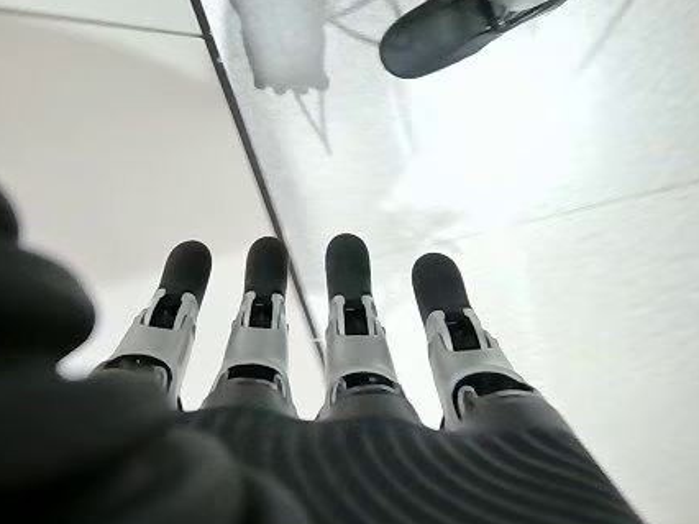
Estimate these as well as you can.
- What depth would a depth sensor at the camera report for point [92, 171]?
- about 26.3 cm
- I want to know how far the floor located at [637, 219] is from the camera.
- about 55.3 cm
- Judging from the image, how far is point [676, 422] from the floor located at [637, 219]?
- about 25.2 cm
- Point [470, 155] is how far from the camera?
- about 54.2 cm
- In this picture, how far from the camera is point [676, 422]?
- about 62.6 cm
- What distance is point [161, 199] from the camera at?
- about 32.1 cm
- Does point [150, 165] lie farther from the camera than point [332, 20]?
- no
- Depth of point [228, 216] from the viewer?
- about 41.0 cm
